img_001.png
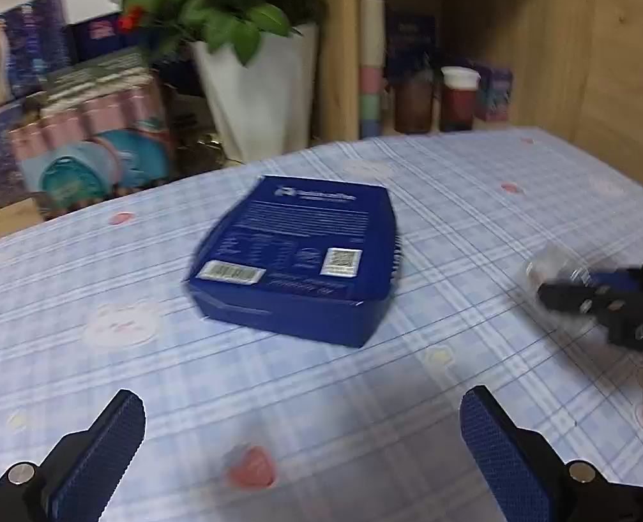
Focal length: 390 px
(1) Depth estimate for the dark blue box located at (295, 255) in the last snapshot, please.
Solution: Roughly 26.3 centimeters.
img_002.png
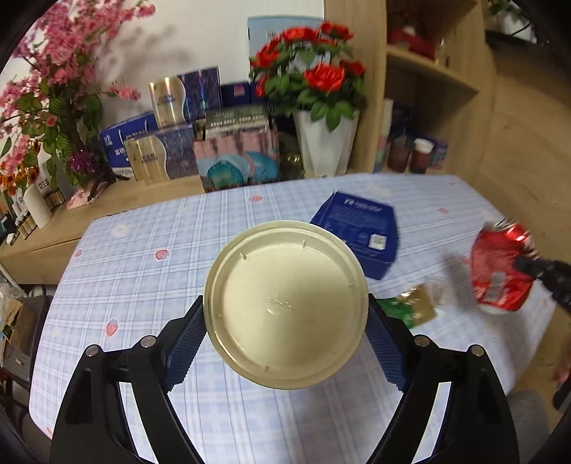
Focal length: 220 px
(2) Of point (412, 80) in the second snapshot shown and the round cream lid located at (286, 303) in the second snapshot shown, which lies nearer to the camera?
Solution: The nearer one is the round cream lid located at (286, 303) in the second snapshot shown.
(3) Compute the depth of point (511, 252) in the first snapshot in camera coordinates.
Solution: Its depth is about 32.9 centimeters.
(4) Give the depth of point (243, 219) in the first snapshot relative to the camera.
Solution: The camera is 29.5 centimeters from point (243, 219) in the first snapshot.
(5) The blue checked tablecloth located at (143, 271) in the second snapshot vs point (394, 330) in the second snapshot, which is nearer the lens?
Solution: Point (394, 330) in the second snapshot.
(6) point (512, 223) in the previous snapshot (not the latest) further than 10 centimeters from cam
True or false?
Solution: true
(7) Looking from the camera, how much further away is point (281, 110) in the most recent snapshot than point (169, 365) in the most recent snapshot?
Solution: Around 40.6 centimeters deeper.
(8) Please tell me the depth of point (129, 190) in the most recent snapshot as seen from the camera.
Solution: 60.8 centimeters, roughly.
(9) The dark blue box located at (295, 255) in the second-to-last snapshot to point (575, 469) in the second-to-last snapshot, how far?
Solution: roughly 21.8 centimeters
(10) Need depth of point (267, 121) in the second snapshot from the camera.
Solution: Roughly 54.4 centimeters from the viewpoint.
